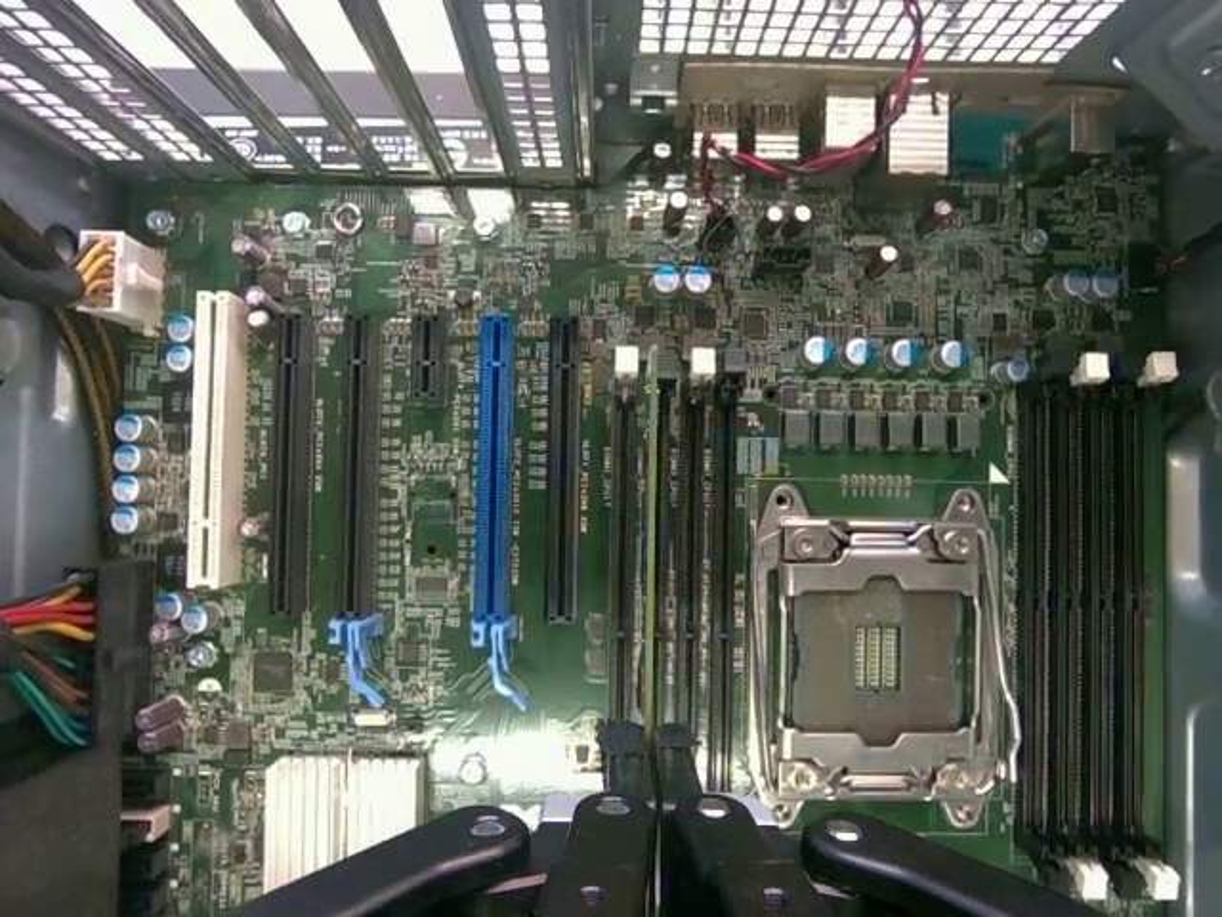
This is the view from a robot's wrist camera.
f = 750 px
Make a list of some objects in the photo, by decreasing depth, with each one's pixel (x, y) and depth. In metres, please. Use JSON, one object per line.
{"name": "black memory slot", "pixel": [361, 417], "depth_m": 0.229}
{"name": "black memory slot", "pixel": [564, 404], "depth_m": 0.228}
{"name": "black memory slot", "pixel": [291, 446], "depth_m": 0.226}
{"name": "cylindrical capacitor", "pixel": [1072, 285], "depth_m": 0.225}
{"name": "cylindrical capacitor", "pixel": [949, 356], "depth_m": 0.225}
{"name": "cylindrical capacitor", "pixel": [898, 356], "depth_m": 0.225}
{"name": "cylindrical capacitor", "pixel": [856, 352], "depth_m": 0.224}
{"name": "cylindrical capacitor", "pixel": [667, 279], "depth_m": 0.224}
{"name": "cylindrical capacitor", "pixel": [674, 213], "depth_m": 0.224}
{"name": "cylindrical capacitor", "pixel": [936, 216], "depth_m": 0.223}
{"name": "cylindrical capacitor", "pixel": [697, 279], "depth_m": 0.223}
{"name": "cylindrical capacitor", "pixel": [172, 707], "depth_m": 0.223}
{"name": "cylindrical capacitor", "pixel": [799, 220], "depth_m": 0.222}
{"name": "cylindrical capacitor", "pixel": [886, 256], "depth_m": 0.221}
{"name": "cylindrical capacitor", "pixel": [126, 457], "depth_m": 0.220}
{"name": "cylindrical capacitor", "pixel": [126, 488], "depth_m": 0.220}
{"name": "cylindrical capacitor", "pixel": [197, 619], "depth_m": 0.219}
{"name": "blue expansion slot", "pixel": [493, 621], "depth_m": 0.219}
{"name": "white expansion slot", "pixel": [220, 377], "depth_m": 0.217}
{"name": "cylindrical capacitor", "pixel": [153, 742], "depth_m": 0.215}

